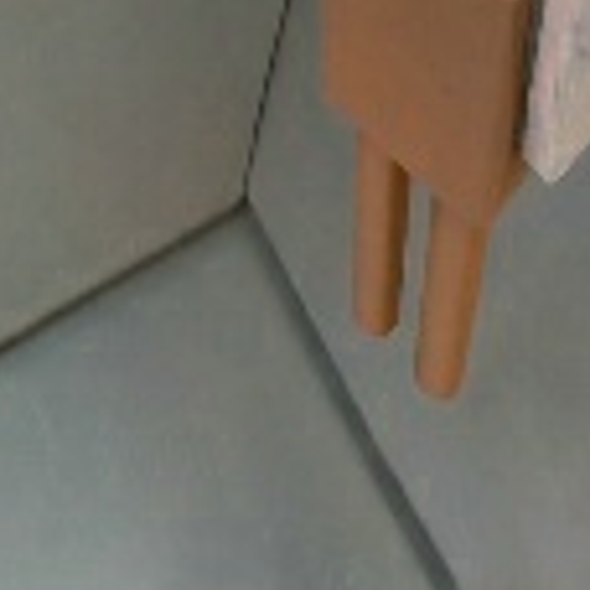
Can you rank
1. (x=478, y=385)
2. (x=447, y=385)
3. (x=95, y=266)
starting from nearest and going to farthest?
(x=447, y=385) < (x=478, y=385) < (x=95, y=266)

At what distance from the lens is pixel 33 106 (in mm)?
338

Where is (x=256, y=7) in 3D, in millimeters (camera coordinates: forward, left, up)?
(367, 17, 98)

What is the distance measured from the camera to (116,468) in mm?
338

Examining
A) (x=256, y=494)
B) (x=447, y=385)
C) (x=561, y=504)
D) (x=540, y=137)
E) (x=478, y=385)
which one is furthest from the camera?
(x=256, y=494)

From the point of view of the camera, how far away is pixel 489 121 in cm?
12.5

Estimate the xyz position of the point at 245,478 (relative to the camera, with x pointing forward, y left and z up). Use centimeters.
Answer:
(33.7, 1.8, -5.4)

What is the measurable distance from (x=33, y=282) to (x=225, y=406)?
0.087 metres

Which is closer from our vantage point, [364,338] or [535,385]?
[535,385]

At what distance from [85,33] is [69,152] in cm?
3.7

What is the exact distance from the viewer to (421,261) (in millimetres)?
325

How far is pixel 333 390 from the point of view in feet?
1.159

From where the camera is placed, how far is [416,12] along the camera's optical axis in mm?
126

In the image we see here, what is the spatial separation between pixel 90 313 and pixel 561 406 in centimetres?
20.0

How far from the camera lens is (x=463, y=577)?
1.007ft

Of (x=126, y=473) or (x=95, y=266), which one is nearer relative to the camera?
(x=126, y=473)

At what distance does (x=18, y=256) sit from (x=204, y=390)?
3.35 inches

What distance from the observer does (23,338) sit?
14.15 inches

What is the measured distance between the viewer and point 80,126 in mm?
346

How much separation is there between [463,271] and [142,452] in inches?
8.05

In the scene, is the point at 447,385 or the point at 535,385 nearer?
the point at 447,385

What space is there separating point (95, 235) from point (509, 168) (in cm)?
25.5

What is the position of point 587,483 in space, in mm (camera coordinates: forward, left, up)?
(282, -104, -51)
